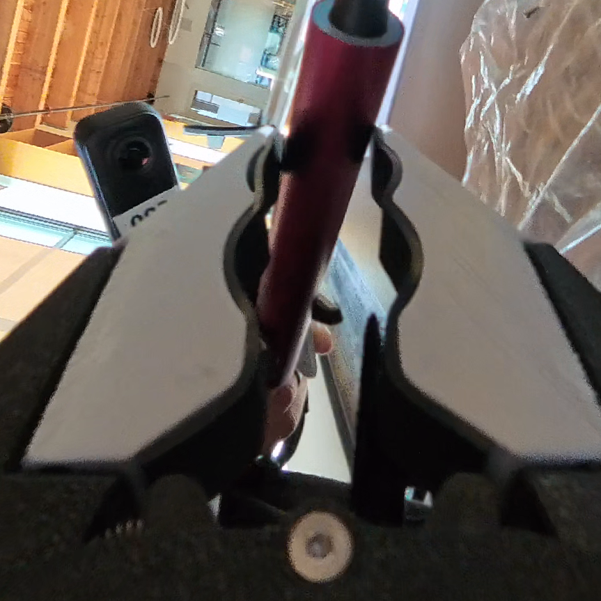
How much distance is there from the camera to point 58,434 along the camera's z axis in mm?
71

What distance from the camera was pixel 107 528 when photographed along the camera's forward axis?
0.217 feet

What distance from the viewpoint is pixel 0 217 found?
15.242 ft

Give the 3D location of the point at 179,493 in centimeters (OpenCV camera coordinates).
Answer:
(-1.3, 1.9, 6.5)

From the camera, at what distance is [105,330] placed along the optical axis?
82 millimetres

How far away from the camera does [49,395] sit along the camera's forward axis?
75 mm

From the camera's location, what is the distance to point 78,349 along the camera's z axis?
0.08 metres

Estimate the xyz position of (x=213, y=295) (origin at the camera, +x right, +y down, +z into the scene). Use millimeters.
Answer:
(-13, -2, 86)

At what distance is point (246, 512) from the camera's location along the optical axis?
0.847ft

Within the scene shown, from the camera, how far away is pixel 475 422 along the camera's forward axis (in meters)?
0.07

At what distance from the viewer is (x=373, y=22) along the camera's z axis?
101mm
